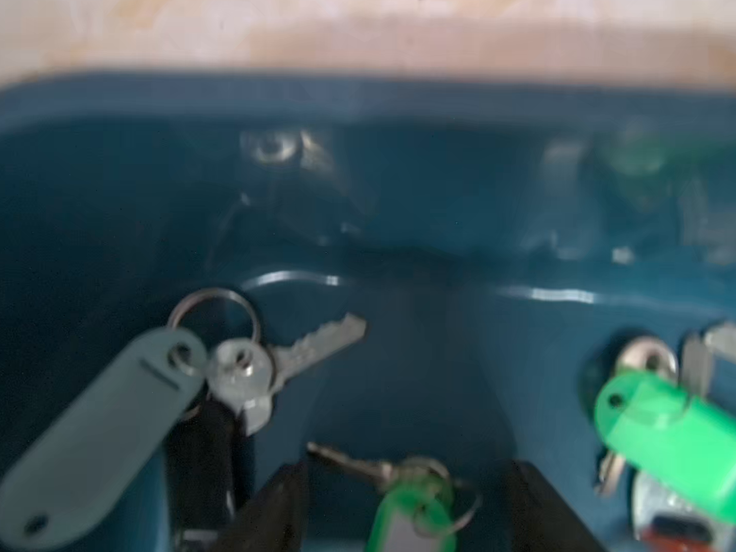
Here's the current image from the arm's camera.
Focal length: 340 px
Question: how do i move the hand so it points straight at the green tag at (715,461), left/right and up/down
Answer: Shift it 0.078 metres to the right and 0.013 metres up.

